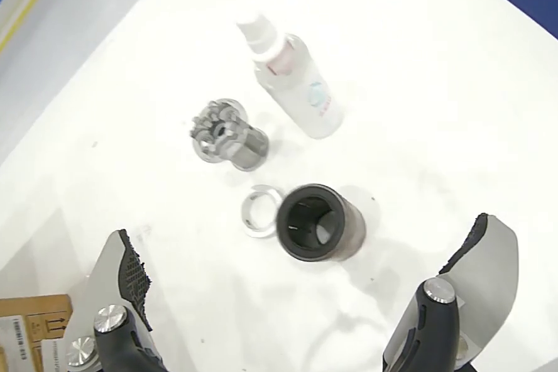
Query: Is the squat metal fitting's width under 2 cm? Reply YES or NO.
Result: NO
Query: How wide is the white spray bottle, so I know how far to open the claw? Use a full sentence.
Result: The breadth of the white spray bottle is about 3.8 cm.
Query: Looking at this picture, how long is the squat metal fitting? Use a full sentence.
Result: Taking its longest dimension, the squat metal fitting measures about 7.0 cm.
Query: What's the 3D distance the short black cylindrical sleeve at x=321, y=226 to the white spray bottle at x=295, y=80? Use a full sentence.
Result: The white spray bottle lies at a distance from the short black cylindrical sleeve of about 11.9 cm.
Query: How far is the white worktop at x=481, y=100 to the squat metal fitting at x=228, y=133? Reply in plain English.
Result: Straight-line distance, the white worktop to the squat metal fitting: 20.2 cm.
